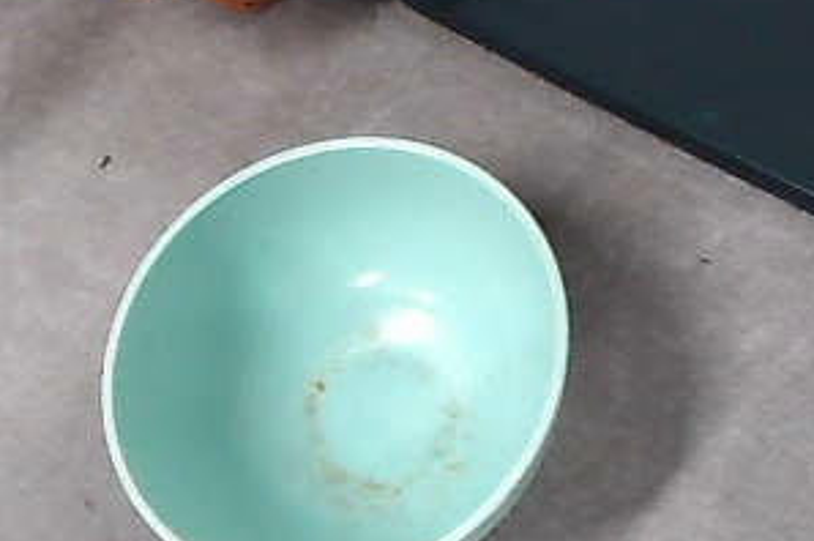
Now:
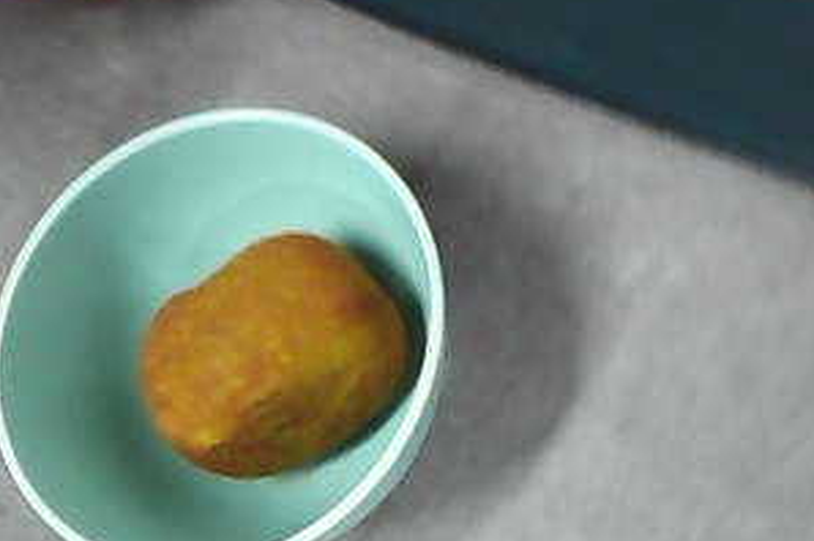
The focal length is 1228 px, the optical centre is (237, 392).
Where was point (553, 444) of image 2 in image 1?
[652, 506]
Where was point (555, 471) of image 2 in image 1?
[652, 534]
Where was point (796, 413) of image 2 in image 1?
out of view
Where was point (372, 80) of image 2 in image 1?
[506, 125]
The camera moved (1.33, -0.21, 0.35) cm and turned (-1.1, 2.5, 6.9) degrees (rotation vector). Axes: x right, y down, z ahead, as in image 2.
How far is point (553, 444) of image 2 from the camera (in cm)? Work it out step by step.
Same point in image 1: (652, 506)
Lens distortion: small
With the camera's turn undone = (652, 506) rotated by (1.1, -2.5, -6.9) degrees = (602, 434)
Disparity in x = 602 - 553 = 49 px
Pixels from centre = 602 - 237 = 365 px
Depth = (focal length * move right - pixels from centre * move ahead) / disparity = (1228 * 1.33 - 365 * 0.35) / 49 = (1633.24 - 127.75) / 49 = 1505.49 / 49 = 30.7 cm
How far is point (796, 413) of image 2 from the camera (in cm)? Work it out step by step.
Same point in image 1: out of view, so can't triangulate
Estimated depth ~ 29.4 cm
